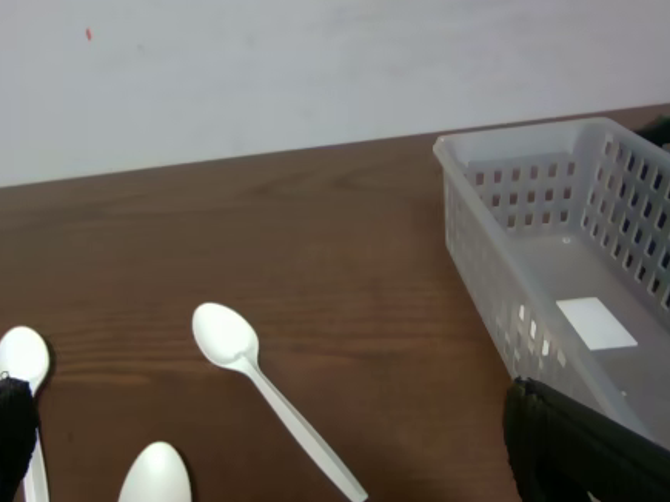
What's the approach-axis offset to the white basket near (x=598, y=291) from the fingertips (mm)?
214

is the gripper right of the white basket near (x=598, y=291)
(yes/no)
No

